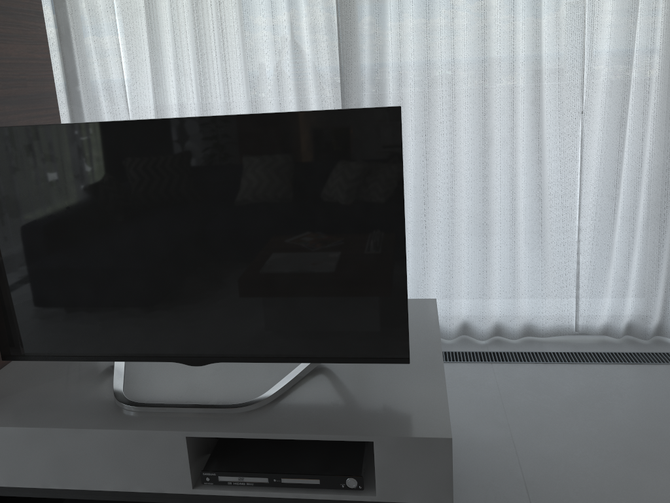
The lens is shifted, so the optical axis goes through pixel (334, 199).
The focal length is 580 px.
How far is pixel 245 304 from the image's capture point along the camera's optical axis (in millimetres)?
1614

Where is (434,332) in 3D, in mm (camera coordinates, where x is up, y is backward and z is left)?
(-449, -1958, -336)

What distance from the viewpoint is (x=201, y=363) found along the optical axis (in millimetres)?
1668

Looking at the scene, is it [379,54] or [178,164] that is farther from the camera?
[379,54]

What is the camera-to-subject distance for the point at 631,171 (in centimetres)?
269

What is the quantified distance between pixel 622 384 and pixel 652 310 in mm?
490

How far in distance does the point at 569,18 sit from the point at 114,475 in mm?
2475

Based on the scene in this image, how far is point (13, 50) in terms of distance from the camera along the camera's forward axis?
1990mm

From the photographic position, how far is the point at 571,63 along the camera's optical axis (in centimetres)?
262

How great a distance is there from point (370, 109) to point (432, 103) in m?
1.32

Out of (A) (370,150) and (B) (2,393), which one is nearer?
(A) (370,150)

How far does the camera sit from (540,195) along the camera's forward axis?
2.71 metres

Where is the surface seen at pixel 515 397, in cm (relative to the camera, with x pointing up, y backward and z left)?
(-83, -244, -76)

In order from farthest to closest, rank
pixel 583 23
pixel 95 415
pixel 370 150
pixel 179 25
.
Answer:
pixel 179 25
pixel 583 23
pixel 95 415
pixel 370 150

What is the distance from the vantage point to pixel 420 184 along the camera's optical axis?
2.80 meters

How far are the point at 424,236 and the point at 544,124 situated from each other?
767mm

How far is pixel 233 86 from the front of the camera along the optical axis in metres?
2.87

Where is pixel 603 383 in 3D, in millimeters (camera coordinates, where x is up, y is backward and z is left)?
(-794, -2502, -1163)

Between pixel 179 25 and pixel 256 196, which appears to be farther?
pixel 179 25

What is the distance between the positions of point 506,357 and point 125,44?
2.41 metres

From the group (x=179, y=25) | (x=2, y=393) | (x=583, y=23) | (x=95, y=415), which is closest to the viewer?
(x=95, y=415)

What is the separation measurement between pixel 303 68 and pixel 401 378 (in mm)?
1626

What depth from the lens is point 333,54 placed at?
276cm
